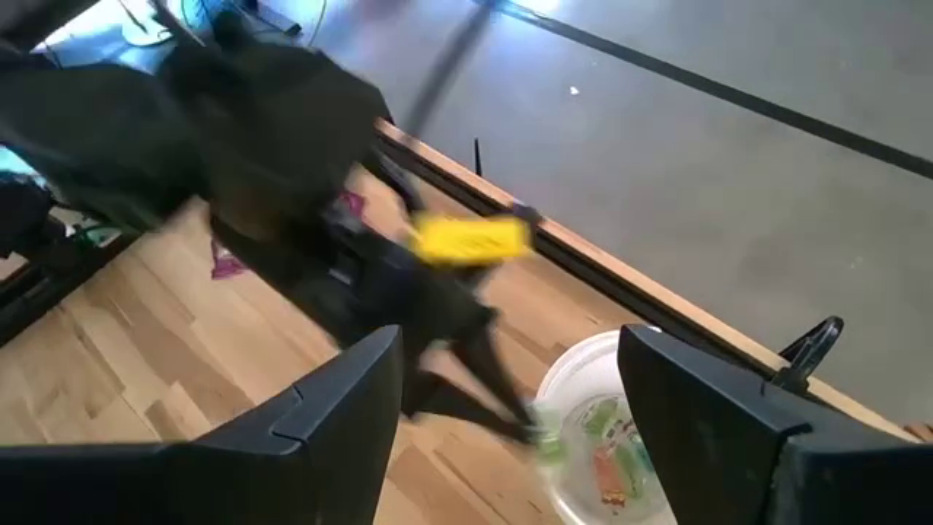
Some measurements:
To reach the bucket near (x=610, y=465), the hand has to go right.
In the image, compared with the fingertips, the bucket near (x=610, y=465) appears lower.
